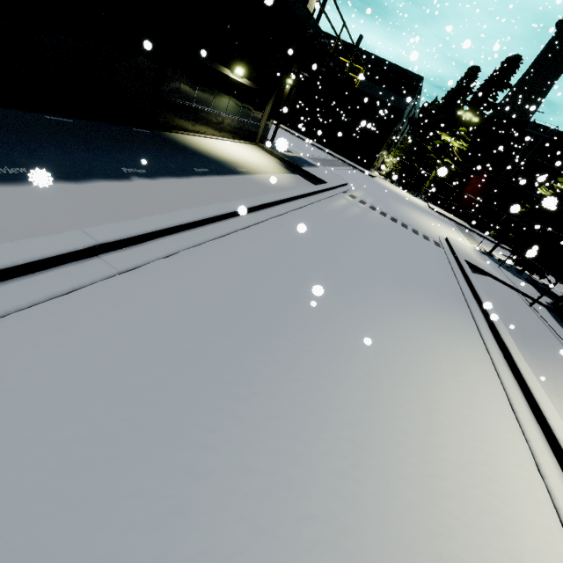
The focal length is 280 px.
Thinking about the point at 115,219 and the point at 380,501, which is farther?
the point at 115,219

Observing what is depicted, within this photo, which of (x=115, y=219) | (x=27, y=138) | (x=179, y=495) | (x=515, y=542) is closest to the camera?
(x=179, y=495)

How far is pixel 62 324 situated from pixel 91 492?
167cm

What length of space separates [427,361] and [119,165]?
784 centimetres

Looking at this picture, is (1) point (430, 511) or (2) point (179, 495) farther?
(1) point (430, 511)

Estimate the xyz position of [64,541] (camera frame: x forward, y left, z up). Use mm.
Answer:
(1783, 1374, -1647)

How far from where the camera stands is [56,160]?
5.43 metres

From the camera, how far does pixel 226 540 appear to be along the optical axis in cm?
211

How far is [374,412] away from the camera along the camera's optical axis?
3.76 meters

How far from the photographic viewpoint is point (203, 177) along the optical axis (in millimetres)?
8719

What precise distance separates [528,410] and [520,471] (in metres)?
1.86

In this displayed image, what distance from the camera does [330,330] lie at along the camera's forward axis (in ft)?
15.9

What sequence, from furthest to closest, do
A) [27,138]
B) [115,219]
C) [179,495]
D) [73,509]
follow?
[27,138] → [115,219] → [179,495] → [73,509]

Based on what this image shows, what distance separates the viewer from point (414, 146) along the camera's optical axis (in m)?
37.5

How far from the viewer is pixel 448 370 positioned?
5.41m

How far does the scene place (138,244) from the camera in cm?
440

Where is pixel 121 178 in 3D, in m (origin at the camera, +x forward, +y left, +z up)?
(6.31, 3.58, 2.32)

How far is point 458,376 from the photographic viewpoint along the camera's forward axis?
541 cm

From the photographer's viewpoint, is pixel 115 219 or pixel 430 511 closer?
pixel 430 511

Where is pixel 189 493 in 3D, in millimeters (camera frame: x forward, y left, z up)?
(2238, 731, -1689)

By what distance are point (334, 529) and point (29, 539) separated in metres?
2.22

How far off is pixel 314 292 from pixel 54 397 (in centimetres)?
288

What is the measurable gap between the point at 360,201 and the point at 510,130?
30889mm
